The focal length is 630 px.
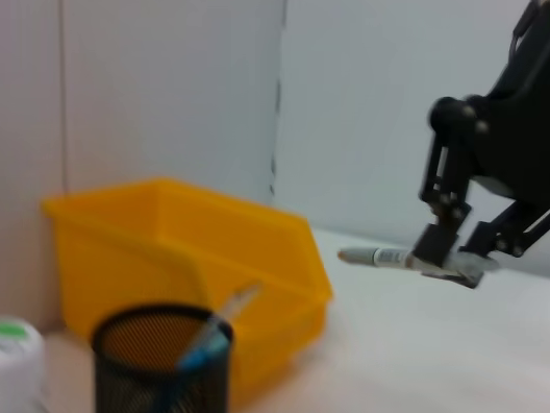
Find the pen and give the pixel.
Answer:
(384,258)

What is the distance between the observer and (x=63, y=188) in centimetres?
56.5

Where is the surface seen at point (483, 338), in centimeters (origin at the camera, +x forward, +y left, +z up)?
(62.7, -20.4, -12.9)

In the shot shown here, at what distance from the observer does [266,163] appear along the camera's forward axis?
2.983 ft

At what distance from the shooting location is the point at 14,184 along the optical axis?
0.516 m

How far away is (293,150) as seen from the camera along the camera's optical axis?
3.000 feet

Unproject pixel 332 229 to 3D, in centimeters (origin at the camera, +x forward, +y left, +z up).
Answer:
(92.1, -8.4, -3.4)

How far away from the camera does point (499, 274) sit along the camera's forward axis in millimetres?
799

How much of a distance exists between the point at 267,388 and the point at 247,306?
93mm

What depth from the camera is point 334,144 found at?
34.98 inches

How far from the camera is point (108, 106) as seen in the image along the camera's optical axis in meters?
0.596

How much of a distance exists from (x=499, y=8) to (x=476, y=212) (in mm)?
254

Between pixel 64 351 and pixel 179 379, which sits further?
pixel 64 351

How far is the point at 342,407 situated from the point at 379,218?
428 millimetres

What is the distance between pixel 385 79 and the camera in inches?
33.08

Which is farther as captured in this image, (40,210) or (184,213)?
(184,213)

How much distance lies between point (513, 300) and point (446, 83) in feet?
0.925
